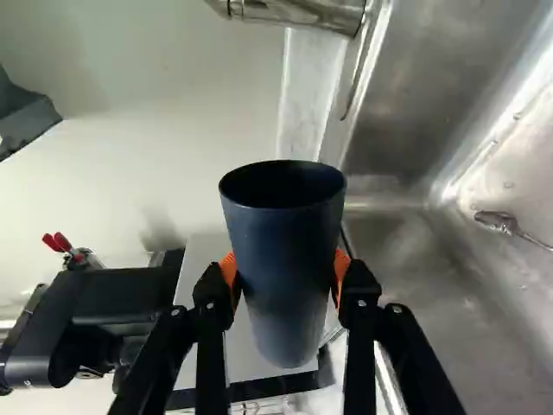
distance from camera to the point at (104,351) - 50.5 cm.
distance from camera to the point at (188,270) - 50.0 cm.
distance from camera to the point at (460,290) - 28.1 cm.
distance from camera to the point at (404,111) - 29.7 cm.
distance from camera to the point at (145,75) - 36.3 cm.
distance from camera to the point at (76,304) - 45.2 cm.
